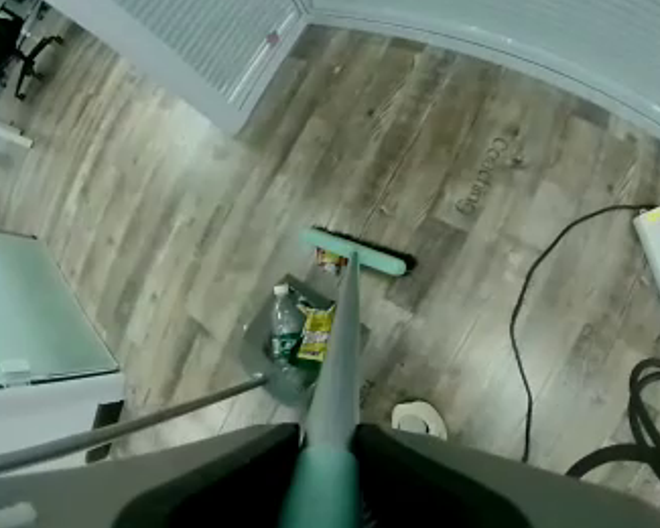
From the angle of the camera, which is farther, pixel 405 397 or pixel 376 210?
pixel 376 210

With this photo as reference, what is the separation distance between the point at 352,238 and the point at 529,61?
66.7 cm

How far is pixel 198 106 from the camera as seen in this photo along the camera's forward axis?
0.782 metres

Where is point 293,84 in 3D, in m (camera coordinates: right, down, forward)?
(-0.115, -0.566, 0.894)

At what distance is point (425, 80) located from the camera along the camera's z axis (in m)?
0.755

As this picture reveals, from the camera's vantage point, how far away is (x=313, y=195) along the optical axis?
80.7cm

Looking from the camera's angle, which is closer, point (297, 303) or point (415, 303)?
point (415, 303)

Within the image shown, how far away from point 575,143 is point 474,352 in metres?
0.567

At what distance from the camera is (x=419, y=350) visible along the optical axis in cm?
66.1

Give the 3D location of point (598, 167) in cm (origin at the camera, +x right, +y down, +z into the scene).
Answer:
(63.8, -23.9, 58.2)

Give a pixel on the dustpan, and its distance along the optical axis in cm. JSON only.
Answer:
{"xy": [279, 356], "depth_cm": 76.0}

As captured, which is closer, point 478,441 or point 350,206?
point 478,441

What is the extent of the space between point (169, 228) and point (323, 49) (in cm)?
77.2

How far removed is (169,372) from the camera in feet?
2.915

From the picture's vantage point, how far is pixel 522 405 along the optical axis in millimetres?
567

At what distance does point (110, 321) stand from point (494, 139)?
4.563ft

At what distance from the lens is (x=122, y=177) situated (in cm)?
111.6

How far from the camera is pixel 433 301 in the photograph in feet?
2.192
